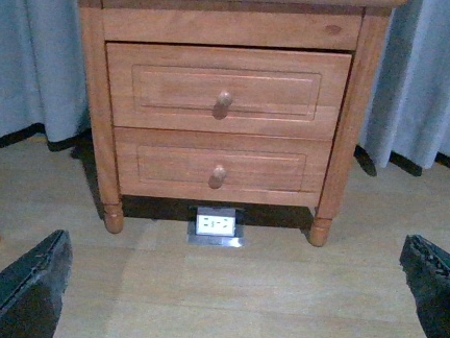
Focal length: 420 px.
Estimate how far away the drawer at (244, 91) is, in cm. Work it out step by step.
Physical size ≈ 35.6 cm
Endpoints: (110, 84), (341, 96)
Size in the image = √((341 - 110)² + (96 - 84)²) = 231 px
Distance from the camera = focal length × physical size / size in the image = 420 × 35.6 / 231 = 64.7 cm
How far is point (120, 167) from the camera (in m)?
0.732
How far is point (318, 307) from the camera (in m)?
0.713
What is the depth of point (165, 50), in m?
0.614
